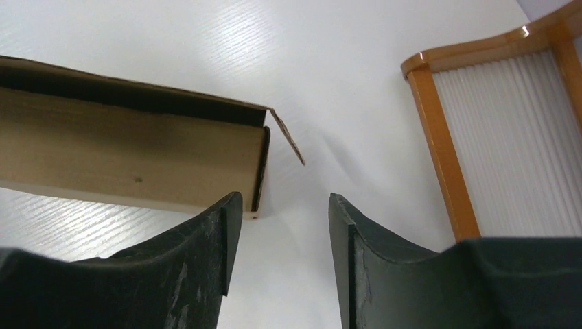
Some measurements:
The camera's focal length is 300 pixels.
Q: What is the fingertip distance to the box at 112,140? Answer in millimetres. A rough figure will do.
A: 102 millimetres.
